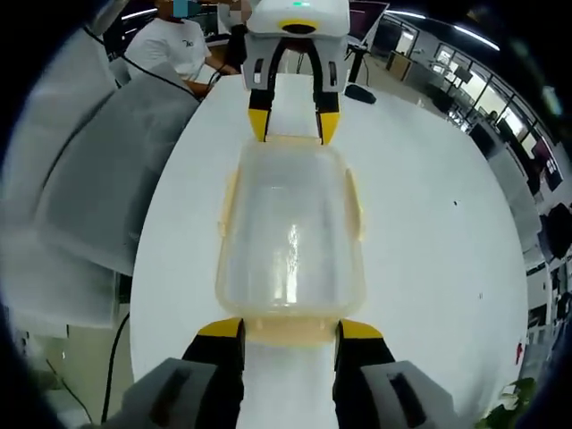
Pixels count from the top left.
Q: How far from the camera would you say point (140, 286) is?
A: 18.9 cm
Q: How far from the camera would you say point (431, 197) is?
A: 28.9 cm
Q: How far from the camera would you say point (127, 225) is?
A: 22.4 cm
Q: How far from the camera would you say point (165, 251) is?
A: 21.3 cm
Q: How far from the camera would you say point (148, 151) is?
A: 28.1 cm
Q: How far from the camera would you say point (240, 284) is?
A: 20.3 cm
